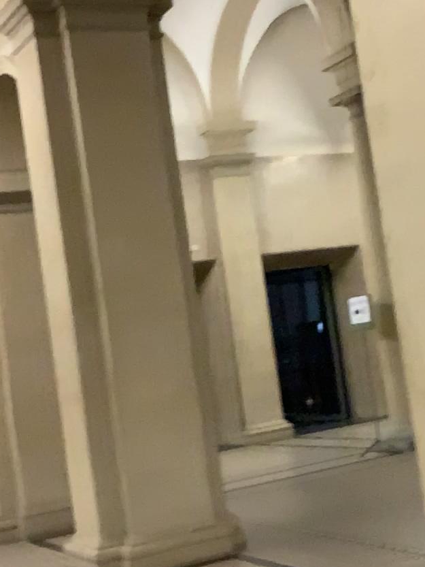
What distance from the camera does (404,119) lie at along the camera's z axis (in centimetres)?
420

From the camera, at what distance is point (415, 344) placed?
428 centimetres

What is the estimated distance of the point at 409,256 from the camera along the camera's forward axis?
13.9 feet

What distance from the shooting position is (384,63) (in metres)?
4.29
